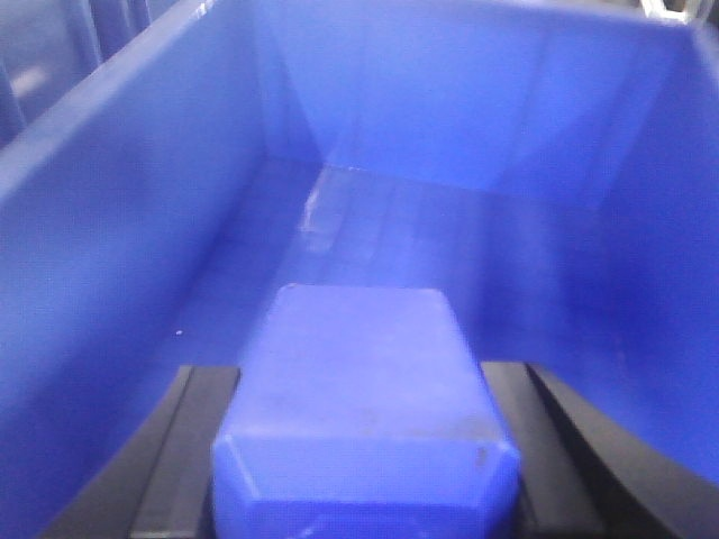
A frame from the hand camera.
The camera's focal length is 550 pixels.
nearer of the surface at (39, 37) and the surface at (47, 401): The surface at (47, 401).
the surface at (112, 439)/the surface at (408, 88) closer to camera: The surface at (112, 439).
spatial distance the surface at (291, 245) to the surface at (497, 94): 20.7 cm.
the surface at (455, 477) distance from lens: 7.5 cm.
depth reading for the surface at (291, 245): 44.8 cm.
